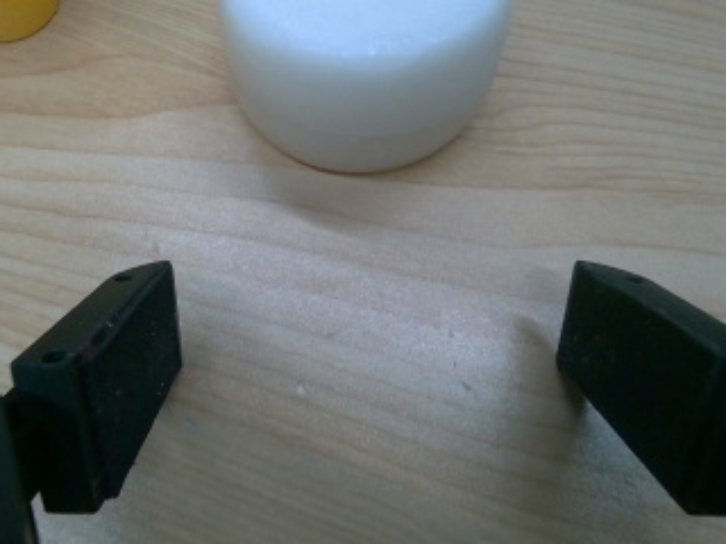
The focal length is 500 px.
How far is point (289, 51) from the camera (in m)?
0.10
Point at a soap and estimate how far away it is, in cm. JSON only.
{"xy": [359, 73], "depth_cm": 9.6}
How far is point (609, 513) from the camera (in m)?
0.09
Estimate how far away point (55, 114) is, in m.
0.13
